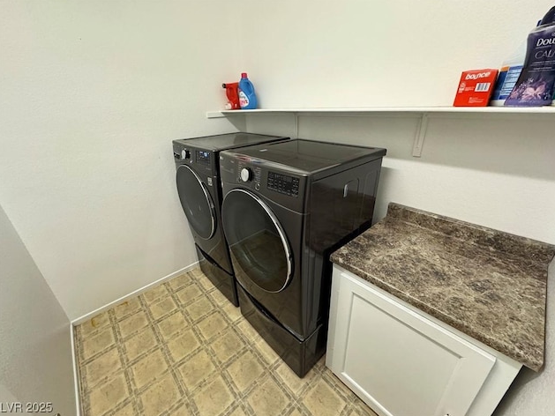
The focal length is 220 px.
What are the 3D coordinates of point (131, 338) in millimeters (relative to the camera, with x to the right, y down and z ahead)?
(-998, 898, 1535)

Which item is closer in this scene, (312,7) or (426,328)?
(426,328)

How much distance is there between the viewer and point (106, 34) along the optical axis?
50.5 inches

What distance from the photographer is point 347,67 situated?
129 cm

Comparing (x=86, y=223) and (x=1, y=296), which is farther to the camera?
(x=86, y=223)

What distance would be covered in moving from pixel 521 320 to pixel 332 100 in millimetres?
1329

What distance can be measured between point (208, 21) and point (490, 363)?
7.73ft

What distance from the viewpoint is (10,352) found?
72 centimetres

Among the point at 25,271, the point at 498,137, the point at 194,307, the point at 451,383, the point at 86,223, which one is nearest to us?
the point at 451,383

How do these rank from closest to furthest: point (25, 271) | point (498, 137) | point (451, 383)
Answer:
point (451, 383) < point (498, 137) < point (25, 271)

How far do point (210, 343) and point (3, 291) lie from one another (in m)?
1.06

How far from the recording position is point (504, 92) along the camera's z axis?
2.61ft

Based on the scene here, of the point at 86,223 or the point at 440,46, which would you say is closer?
the point at 440,46

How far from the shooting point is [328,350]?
4.01 feet

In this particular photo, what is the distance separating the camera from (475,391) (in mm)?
683

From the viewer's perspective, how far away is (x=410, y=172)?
1.21 m

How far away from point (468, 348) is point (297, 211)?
656mm

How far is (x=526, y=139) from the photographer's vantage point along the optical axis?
2.85 feet

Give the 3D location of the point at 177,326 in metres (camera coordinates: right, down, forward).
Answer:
(-0.72, 0.86, 1.62)

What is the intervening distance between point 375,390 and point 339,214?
845mm

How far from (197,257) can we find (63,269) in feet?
3.09

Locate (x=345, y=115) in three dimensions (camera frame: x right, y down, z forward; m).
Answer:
(0.42, -0.58, 1.38)

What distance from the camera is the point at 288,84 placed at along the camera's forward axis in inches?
64.7
